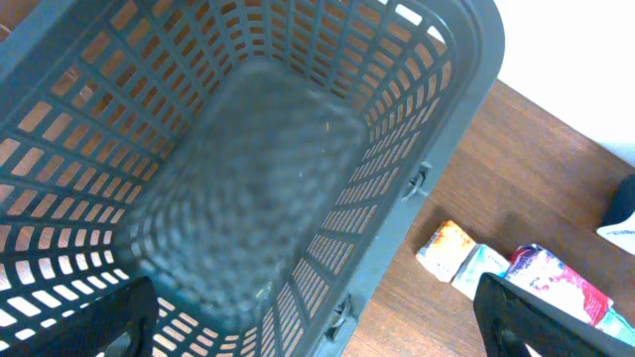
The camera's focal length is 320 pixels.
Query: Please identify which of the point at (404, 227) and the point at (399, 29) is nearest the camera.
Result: The point at (404, 227) is closer.
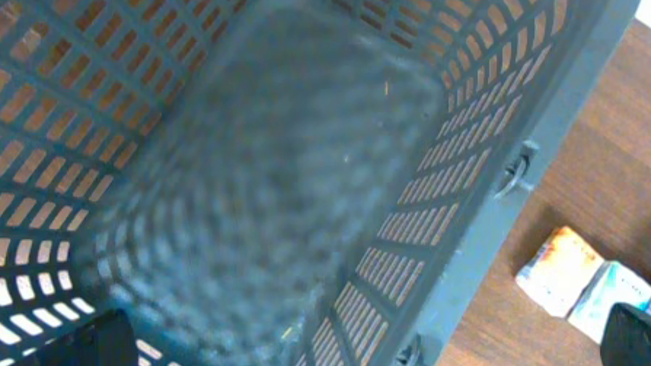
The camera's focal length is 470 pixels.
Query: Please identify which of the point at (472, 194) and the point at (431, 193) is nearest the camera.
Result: The point at (472, 194) is closer.
